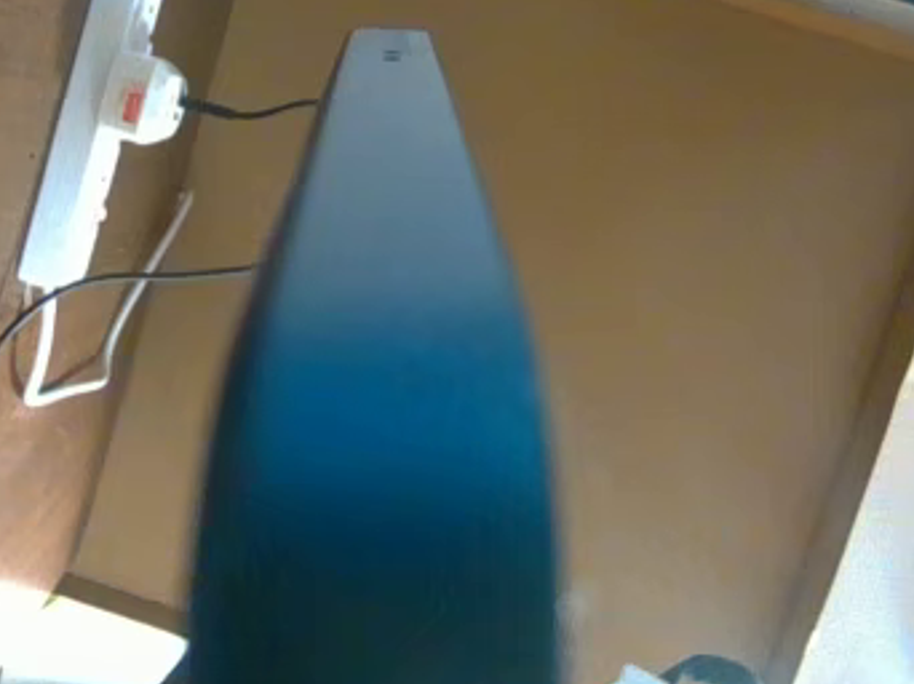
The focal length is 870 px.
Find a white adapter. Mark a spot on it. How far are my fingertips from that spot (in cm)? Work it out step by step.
Where the fingertips would meet: at (371, 547), depth ≈ 9.5 cm
White adapter: at (121, 105), depth ≈ 49.8 cm
Ahead = object depth − fingertip depth = 49.8 − 9.5 = 40.3 cm
Right of the fingertips ≈ -14.7 cm
Down from the fingertips ≈ -11.1 cm
Total distance = √(ahead² + right² + down²) = √(40.3² + (-14.7)² + (-11.1)²) = 44.3 cm
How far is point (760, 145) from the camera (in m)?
0.917
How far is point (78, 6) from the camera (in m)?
0.483
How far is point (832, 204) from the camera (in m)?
0.928
